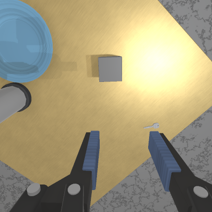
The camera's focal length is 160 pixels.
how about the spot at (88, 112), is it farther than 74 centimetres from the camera no
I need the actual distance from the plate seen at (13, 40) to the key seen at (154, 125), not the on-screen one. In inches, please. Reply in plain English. The actual distance between the plate seen at (13, 40) and the key seen at (154, 125) is close to 19.2 inches.
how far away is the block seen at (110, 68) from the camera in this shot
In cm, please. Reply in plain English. From the lens, the block seen at (110, 68) is about 38.1 centimetres away.
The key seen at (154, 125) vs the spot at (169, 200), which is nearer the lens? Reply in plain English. Between the key seen at (154, 125) and the spot at (169, 200), the one that comes first in depth is the key seen at (154, 125).
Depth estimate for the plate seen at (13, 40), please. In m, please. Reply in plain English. The plate seen at (13, 40) sits 0.433 metres from the camera.
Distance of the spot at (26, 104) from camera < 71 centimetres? yes
